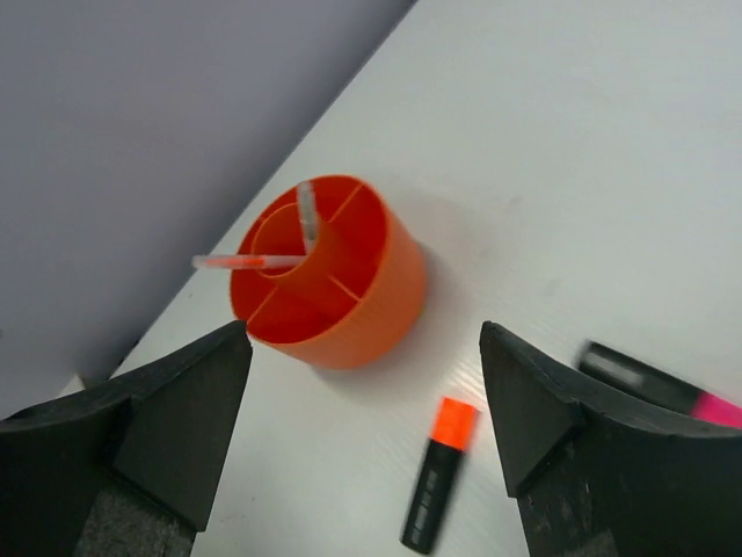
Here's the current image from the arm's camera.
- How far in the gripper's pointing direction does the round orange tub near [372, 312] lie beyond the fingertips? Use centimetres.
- 10.3cm
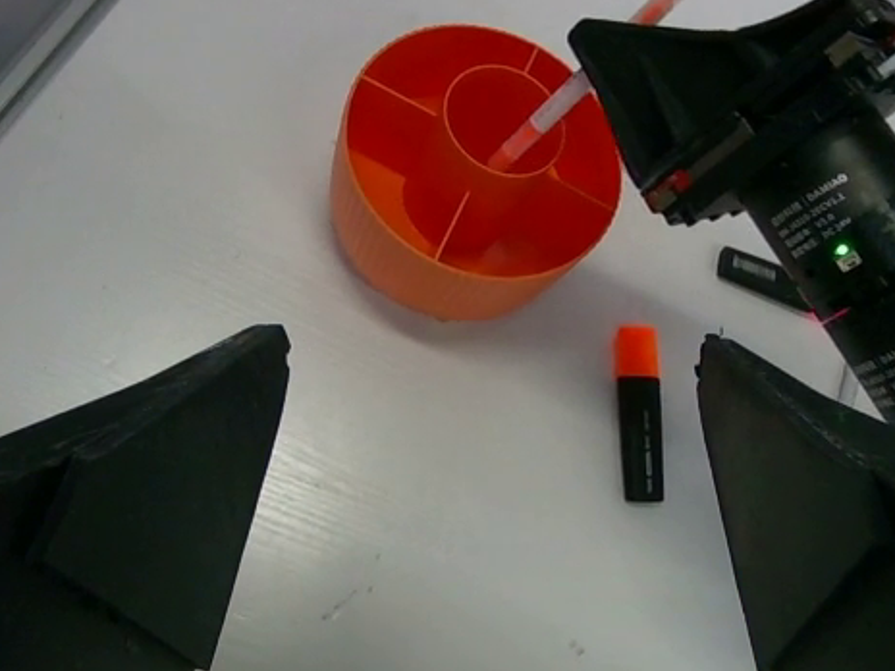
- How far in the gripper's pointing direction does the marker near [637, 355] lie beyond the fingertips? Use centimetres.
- 16.9cm
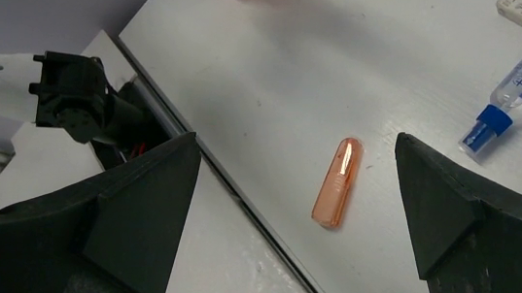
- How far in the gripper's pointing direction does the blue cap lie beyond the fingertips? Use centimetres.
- 9.5cm
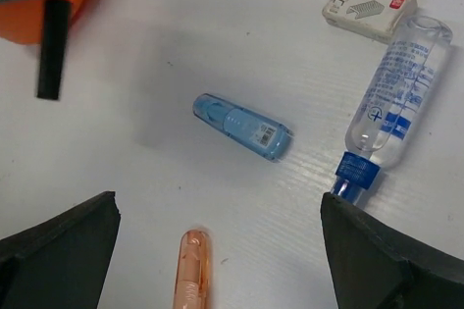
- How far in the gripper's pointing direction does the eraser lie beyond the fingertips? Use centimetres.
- 15.5cm
